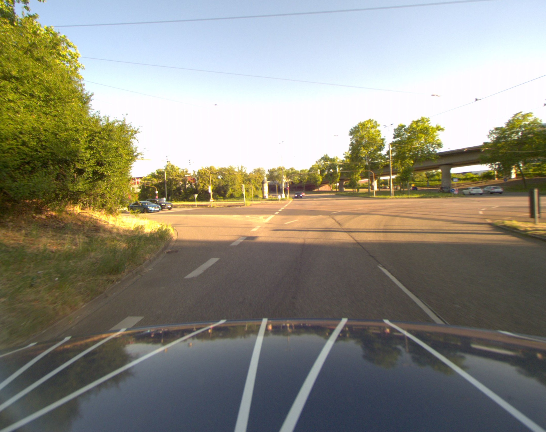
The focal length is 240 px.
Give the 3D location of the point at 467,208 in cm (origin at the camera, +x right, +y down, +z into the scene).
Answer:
(1298, -57, 1622)

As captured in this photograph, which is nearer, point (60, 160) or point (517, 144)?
point (60, 160)

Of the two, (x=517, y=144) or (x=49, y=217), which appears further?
(x=517, y=144)

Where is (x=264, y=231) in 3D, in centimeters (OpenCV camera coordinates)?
(-41, 66, 1069)

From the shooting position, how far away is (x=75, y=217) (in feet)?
32.6

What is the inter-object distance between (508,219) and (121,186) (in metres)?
18.2

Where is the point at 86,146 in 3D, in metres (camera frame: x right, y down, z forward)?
(-6.72, -2.50, 8.11)

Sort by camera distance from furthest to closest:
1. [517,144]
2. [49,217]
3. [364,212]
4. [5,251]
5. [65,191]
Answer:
[517,144], [364,212], [49,217], [65,191], [5,251]

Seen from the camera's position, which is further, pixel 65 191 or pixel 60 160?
pixel 65 191

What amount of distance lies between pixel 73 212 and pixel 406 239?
13446 mm

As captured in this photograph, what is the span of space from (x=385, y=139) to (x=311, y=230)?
5017cm

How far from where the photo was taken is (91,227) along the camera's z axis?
891 cm

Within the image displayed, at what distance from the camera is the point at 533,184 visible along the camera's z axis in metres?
56.3

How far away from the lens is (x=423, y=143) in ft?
162

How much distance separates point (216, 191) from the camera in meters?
77.3

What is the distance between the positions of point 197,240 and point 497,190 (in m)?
54.7

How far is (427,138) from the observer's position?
49.2 meters

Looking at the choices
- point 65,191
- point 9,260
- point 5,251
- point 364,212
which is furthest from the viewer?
point 364,212

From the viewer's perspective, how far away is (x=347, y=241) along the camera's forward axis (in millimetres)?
7930

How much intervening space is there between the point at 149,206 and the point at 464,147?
291 feet

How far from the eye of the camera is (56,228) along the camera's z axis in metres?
7.61

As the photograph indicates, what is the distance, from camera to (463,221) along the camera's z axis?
10.5 m

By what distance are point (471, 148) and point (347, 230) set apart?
3367 inches
